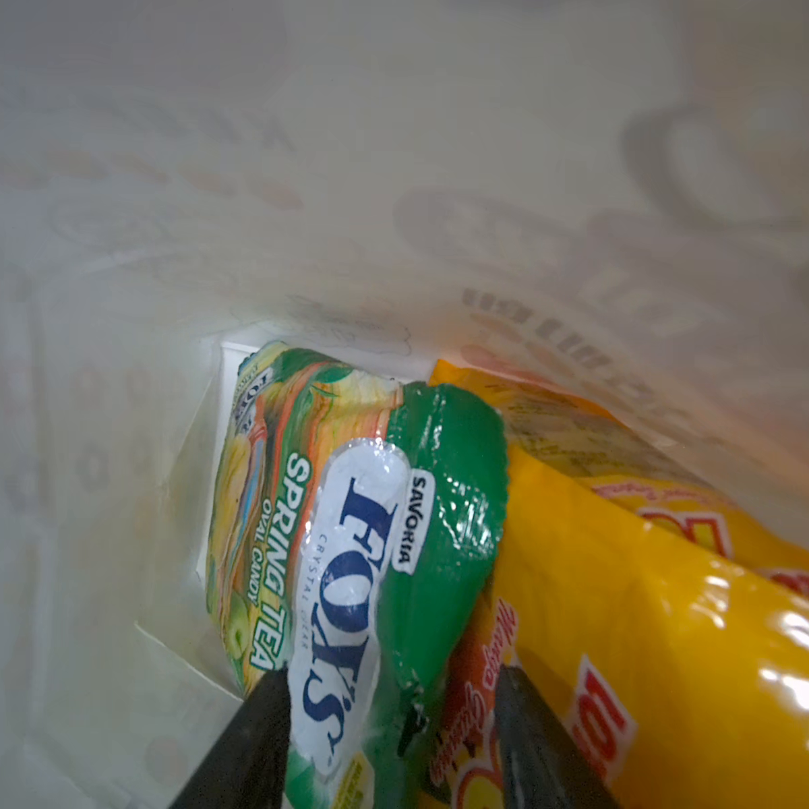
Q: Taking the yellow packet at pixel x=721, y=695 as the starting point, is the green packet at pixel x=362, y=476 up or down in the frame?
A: up
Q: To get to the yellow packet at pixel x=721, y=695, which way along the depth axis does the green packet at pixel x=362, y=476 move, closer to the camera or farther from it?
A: closer
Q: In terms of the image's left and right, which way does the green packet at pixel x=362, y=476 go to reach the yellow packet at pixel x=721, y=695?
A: right
